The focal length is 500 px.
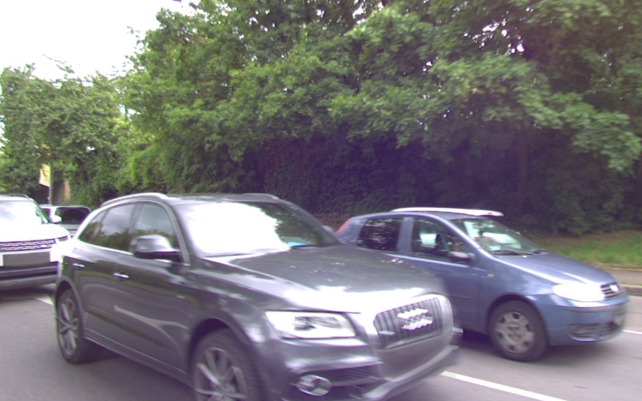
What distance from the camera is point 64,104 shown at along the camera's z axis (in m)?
38.1

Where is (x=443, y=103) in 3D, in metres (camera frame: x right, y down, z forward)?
(3.01, -2.30, 11.96)

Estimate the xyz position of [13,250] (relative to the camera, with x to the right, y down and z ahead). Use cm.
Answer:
(-493, 79, 867)

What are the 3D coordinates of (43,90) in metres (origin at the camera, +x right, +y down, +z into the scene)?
(-19.90, -7.74, 38.69)

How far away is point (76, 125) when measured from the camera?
38137mm

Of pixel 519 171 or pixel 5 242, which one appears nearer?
pixel 5 242

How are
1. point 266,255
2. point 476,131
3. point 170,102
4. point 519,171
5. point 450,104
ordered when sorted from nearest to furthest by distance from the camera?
point 266,255, point 450,104, point 476,131, point 519,171, point 170,102

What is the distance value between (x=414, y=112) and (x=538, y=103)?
347 cm

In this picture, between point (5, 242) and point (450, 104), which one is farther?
point (450, 104)

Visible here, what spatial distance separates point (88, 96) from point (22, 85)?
13.6 feet

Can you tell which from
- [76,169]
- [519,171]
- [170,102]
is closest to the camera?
[519,171]

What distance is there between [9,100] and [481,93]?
37.2 metres

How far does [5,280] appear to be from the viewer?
336 inches

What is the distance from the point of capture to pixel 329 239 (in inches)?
186

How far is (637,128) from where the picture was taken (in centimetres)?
1228

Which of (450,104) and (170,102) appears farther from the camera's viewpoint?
(170,102)

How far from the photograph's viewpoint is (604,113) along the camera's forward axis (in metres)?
10.6

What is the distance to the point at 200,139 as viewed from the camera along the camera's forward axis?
2029cm

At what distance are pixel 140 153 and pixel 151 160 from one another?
24.7ft

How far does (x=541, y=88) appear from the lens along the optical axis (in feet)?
36.2

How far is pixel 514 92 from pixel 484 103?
2191 millimetres

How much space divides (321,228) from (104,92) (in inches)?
1619

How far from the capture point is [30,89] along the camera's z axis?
3744cm
